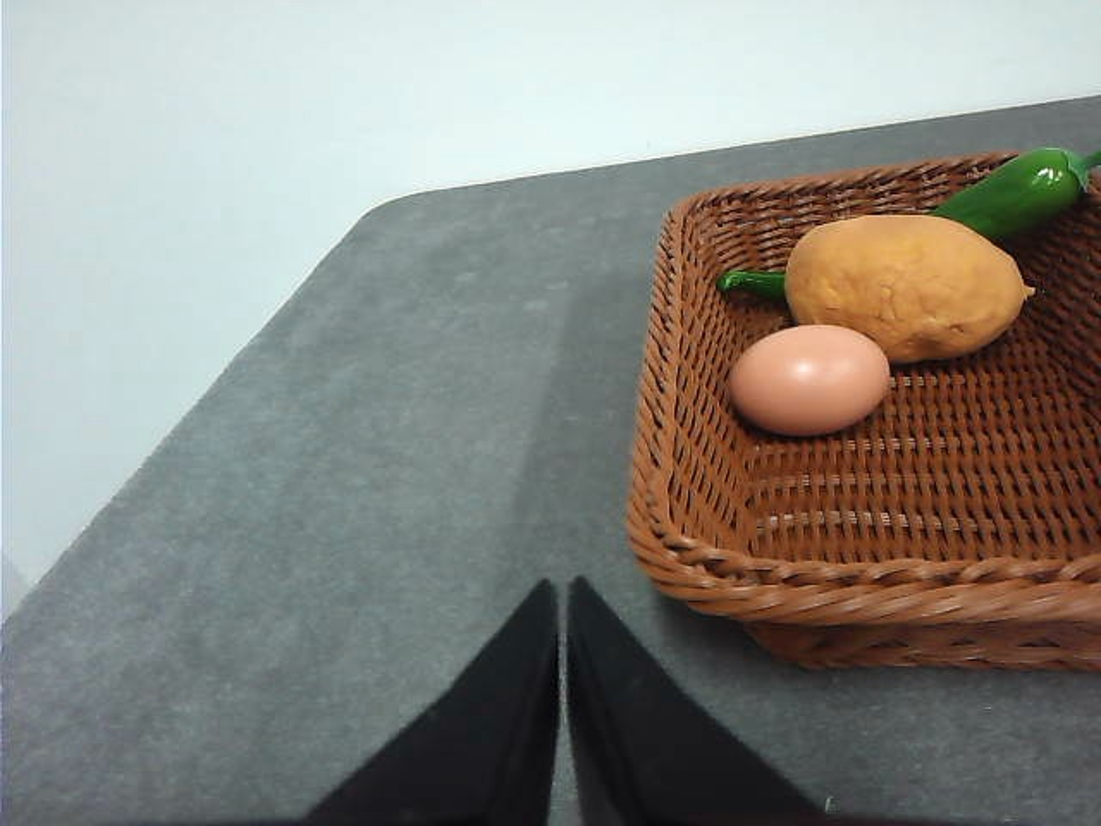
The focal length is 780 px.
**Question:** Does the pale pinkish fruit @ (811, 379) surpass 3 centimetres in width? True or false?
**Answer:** True

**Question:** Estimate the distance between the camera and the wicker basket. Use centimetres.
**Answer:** 20.5

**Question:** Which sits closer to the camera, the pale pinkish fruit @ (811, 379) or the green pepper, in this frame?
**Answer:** pale pinkish fruit

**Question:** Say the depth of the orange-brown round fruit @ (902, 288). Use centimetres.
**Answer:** 30.8

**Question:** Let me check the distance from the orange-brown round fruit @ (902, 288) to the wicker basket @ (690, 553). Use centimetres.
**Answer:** 16.7

